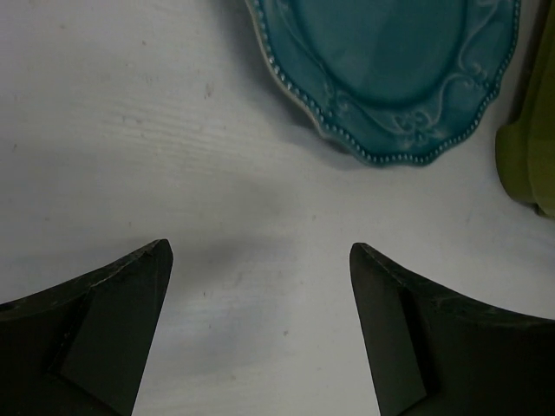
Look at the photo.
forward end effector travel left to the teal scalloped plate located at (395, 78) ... 4.3 in
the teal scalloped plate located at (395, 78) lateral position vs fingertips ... 3.1 in to the right
